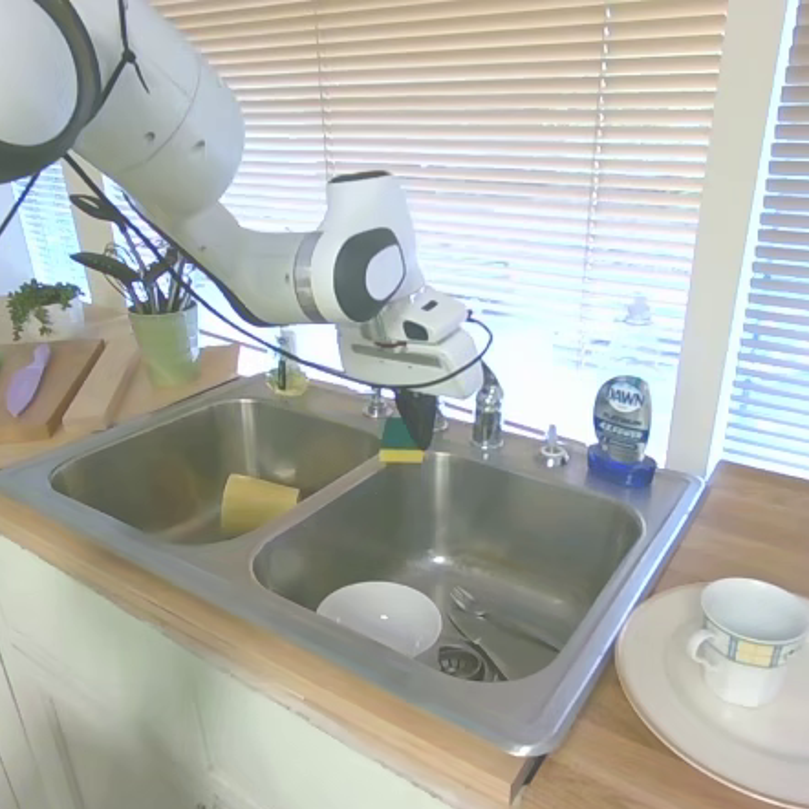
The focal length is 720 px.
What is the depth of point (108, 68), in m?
0.427
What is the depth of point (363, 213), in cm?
70.3
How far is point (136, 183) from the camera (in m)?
0.501
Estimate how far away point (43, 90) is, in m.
0.338
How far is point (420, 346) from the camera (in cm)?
78.5
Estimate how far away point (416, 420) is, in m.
0.888
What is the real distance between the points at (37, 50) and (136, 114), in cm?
12.3
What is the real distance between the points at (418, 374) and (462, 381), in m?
0.064
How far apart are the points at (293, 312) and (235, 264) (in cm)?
7.2
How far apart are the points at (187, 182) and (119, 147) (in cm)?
5.0
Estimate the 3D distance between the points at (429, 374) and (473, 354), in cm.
5.6
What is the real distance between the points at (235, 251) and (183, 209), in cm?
16.2
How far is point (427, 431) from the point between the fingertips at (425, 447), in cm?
3.4
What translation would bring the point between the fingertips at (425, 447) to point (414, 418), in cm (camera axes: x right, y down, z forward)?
-1.5, -3.7, -3.7
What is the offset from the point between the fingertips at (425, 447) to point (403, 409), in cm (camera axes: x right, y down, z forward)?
-2.8, -4.8, -3.2
